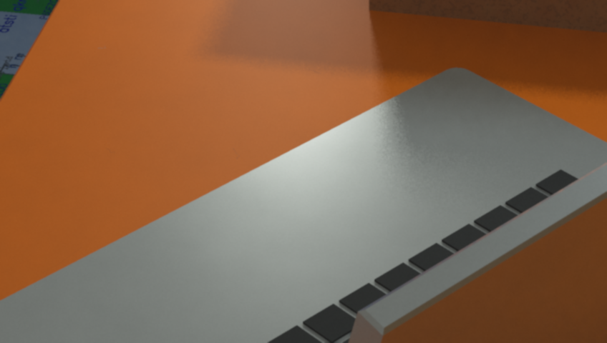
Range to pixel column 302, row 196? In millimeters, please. 760 mm
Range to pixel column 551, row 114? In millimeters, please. 811 mm
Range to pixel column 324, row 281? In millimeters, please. 713 mm
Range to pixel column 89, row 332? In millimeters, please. 688 mm
